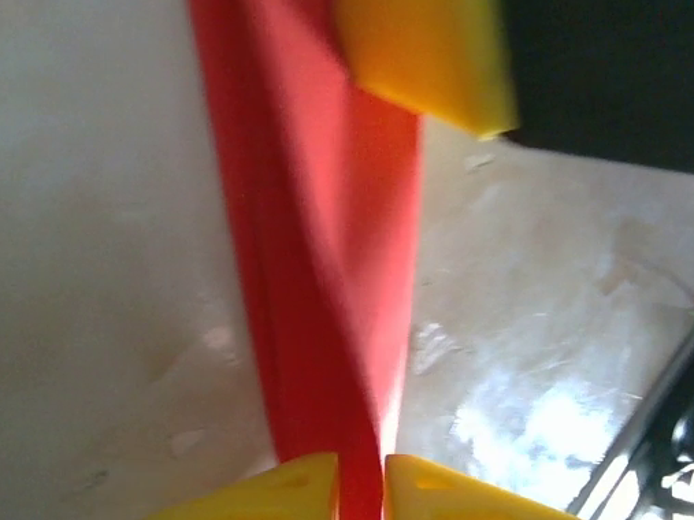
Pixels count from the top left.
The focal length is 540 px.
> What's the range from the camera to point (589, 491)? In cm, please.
20.8 centimeters.
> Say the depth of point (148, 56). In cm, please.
8.1 centimeters.
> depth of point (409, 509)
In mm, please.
69 millimeters.
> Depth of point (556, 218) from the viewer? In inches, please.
6.4 inches.
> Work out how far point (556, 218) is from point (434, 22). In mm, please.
101 millimeters.
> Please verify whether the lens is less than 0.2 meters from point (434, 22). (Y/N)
Y.
